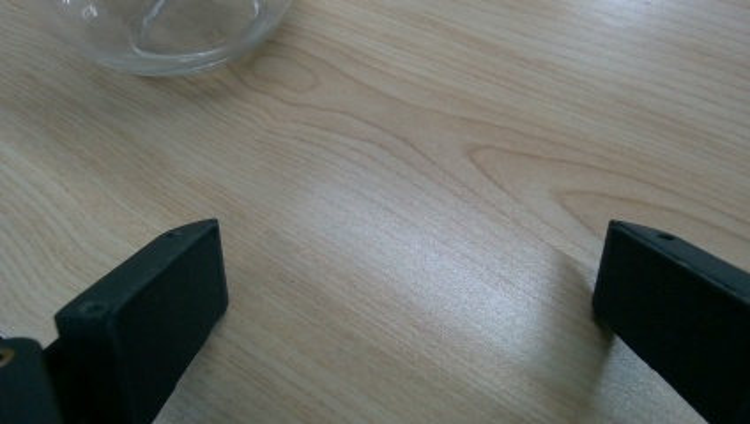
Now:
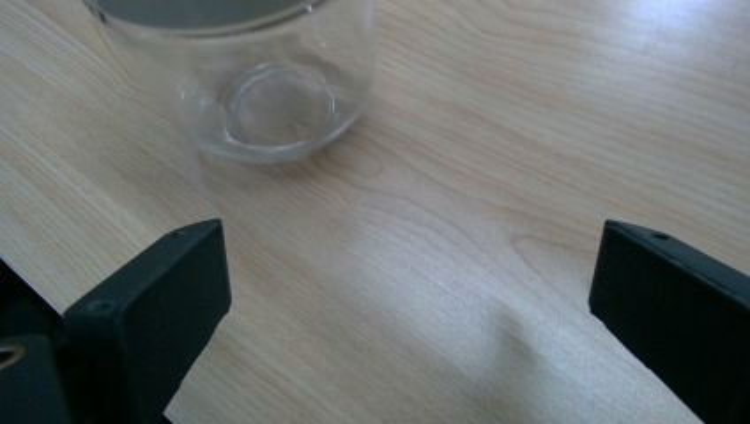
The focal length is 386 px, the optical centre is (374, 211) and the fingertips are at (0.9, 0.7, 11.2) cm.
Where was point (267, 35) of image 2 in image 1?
out of view
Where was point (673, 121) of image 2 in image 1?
[650, 17]
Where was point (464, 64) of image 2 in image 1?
out of view
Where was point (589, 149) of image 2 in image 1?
[557, 51]
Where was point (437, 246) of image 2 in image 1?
[382, 162]
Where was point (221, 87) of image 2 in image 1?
[130, 9]
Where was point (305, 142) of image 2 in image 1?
[222, 48]
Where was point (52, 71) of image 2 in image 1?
out of view
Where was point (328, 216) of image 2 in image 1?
[252, 136]
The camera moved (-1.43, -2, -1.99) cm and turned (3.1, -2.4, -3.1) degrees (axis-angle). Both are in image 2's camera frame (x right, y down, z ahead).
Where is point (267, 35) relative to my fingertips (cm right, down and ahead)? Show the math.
Same point in image 1: out of view, so can't triangulate
Estimated depth ~ 16.3 cm
Right of the camera = (x - centre x) * depth / focal length = (267 - 374) * 16.3 / 386 = -4.5 cm
Down from the camera = (y - centre y) * depth / focal length = (35 - 211) * 16.3 / 386 = -7.4 cm
Offset = (right, down, depth) - fingertips = (-4.5, -7.4, 16.3) - (0.9, 0.7, 11.2) = (-5.4, -8.1, 5.1) cm
Would the fingertips close on that exact spot? no
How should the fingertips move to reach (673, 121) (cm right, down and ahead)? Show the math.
Same point in image 1: (650, 17)
Lens distortion: small
Without the rotation = (650, 17) rotated by (-3.1, 2.4, 3.1) degrees = (678, 52)
Parallax in y = 52 - 121 = -69 px
Pixels from centre = 52 - 211 = -159 px
Depth = (focal length * move down - pixels from centre * move ahead) / parallax = (386 * (-2) - (-159) * (-1.99)) / (-69) = (-772 - 316.41) / (-69) = -1088.41 / (-69) = 15.8 cm
Right of the camera ~ 12.4 cm
Down from the camera ~ -3.8 cm
Offset = (right, down, depth) - fingertips = (12.4, -3.8, 15.8) - (0.9, 0.7, 11.2) = (11.5, -4.5, 4.6) cm
Would the fingertips close on that exact spot? no
